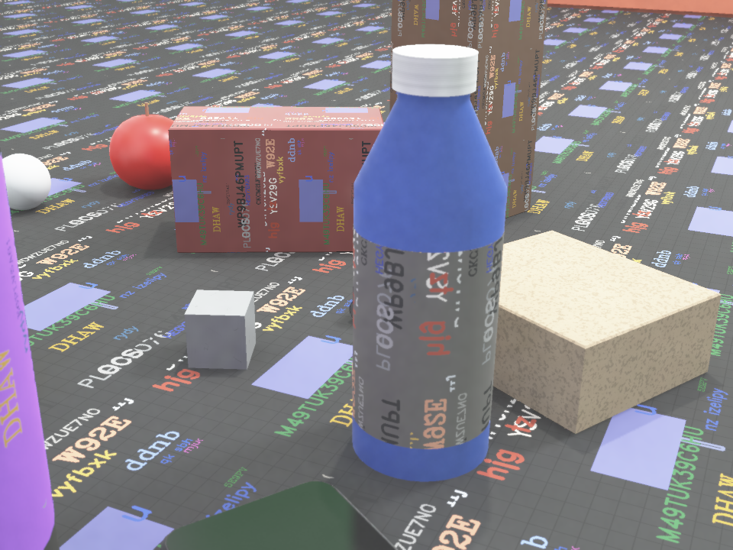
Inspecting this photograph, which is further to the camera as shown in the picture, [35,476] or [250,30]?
[250,30]

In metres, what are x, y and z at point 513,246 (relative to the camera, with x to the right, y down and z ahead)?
(0.077, -0.015, 0.476)

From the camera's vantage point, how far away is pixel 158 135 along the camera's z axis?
668 mm

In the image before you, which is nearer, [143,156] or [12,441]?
[12,441]

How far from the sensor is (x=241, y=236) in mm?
574

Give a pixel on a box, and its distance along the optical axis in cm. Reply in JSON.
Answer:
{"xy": [595, 330], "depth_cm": 38.5}

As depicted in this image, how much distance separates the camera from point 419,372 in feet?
1.104

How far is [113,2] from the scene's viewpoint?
187.0cm

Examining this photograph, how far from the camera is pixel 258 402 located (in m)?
0.409

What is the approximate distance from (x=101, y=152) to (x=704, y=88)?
2.341 ft

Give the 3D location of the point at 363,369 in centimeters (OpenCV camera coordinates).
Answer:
(-0.1, 3.6, 35.1)

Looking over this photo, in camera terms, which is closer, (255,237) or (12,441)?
(12,441)

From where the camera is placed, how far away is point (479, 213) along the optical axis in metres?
0.318

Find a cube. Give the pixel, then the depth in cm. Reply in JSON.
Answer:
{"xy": [221, 329], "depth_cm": 42.9}

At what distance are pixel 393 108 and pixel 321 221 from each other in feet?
0.825

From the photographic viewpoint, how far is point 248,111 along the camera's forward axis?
0.589 m

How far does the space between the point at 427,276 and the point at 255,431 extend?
0.380 ft

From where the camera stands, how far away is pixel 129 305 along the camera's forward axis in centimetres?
50.3

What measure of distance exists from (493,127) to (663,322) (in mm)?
241
